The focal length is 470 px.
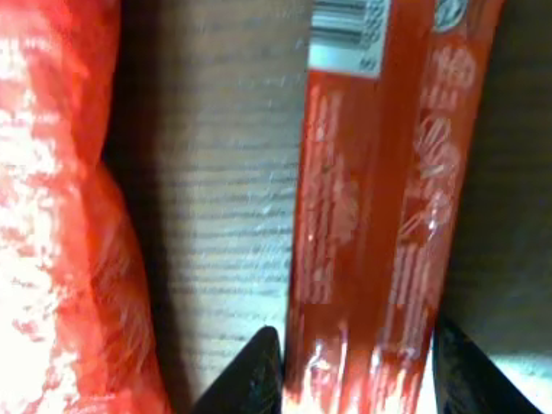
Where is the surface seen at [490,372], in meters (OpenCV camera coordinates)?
(0.032, 0.025, 0.067)

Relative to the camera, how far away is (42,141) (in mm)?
76

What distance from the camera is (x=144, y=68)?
0.101 metres

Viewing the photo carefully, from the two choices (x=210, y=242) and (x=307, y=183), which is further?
(x=210, y=242)

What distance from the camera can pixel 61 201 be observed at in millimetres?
80

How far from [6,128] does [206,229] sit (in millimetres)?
43

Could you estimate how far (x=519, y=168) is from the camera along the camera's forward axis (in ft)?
0.255

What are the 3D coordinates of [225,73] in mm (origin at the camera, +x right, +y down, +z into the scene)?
(-10, -26, 94)

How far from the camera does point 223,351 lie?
115 millimetres

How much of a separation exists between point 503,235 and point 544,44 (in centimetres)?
3.4

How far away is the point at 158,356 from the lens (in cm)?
12.4

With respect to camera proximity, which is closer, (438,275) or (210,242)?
(438,275)

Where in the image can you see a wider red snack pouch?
(2, 181)

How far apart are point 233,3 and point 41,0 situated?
0.033 meters

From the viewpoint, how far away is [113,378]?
0.320ft

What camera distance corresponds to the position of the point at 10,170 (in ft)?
0.255

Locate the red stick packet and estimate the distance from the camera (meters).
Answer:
[387, 151], 0.073 meters

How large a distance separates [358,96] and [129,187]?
0.202 ft
